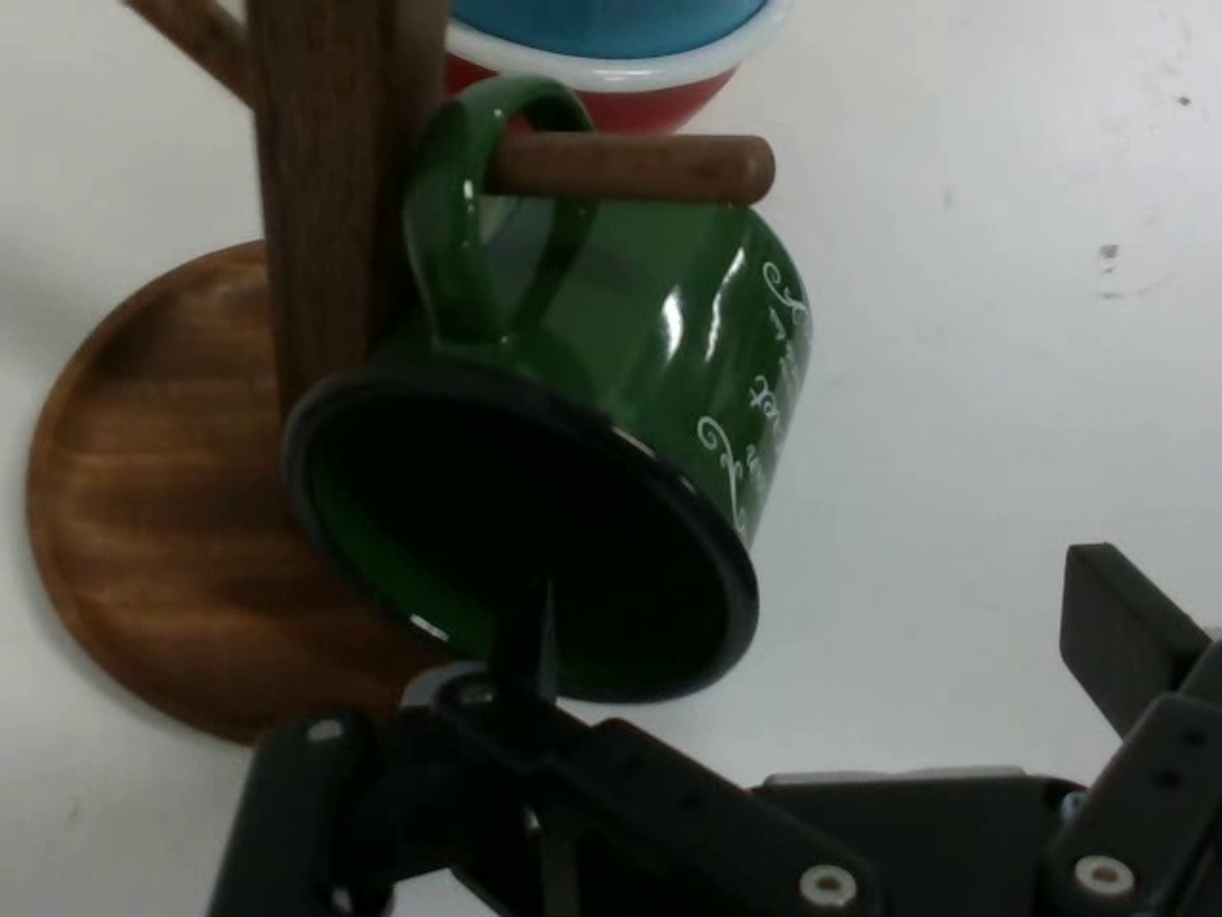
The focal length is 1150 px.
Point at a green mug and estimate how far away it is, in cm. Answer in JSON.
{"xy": [569, 421], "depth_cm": 18.5}
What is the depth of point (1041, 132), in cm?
44.6
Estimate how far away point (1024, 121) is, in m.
0.448
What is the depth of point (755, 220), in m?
0.227
